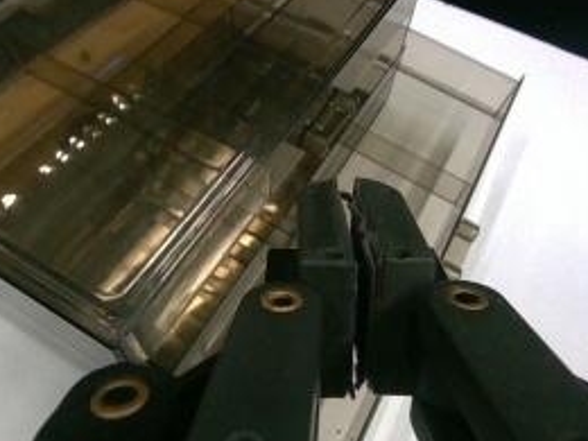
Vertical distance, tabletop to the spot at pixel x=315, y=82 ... 10 cm.
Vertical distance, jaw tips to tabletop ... 13 cm.
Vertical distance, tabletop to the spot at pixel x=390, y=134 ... 0 cm.
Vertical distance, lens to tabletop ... 23 cm.
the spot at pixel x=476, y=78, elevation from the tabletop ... 5 cm.
